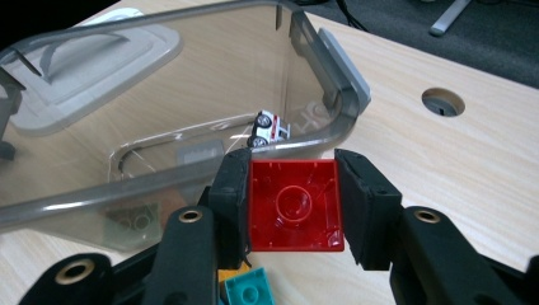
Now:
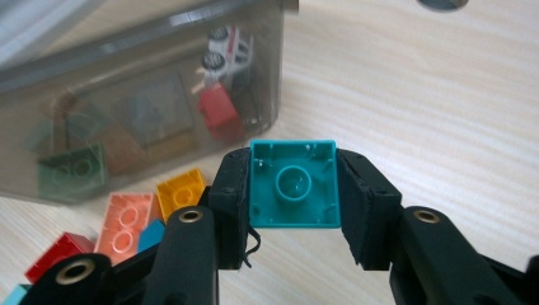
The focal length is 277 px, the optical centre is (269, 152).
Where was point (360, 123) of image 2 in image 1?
hidden
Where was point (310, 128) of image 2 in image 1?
hidden
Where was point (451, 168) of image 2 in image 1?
hidden
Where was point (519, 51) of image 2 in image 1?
[505, 159]
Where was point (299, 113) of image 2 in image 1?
hidden
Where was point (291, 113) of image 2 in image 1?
hidden
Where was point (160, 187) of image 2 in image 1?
hidden
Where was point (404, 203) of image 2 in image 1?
hidden
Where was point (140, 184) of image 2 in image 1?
hidden
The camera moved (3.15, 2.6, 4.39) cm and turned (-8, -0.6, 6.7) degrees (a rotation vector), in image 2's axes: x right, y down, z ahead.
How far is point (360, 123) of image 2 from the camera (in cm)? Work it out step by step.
Match in image 1: hidden, so can't triangulate
Depth ≈ 22.1 cm
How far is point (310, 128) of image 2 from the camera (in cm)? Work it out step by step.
Match in image 1: hidden, so can't triangulate
Depth ≈ 22.4 cm
